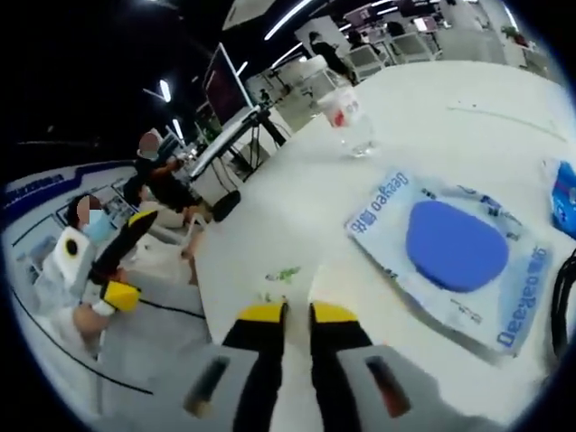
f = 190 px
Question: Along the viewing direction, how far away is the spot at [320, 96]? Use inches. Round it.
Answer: 9

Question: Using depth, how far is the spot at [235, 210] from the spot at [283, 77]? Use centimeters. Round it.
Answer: 578

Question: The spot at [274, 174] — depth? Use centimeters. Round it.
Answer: 45

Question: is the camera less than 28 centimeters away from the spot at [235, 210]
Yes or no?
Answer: No.

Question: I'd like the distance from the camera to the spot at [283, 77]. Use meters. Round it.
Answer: 4.53

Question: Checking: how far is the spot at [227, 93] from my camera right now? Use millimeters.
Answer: 486

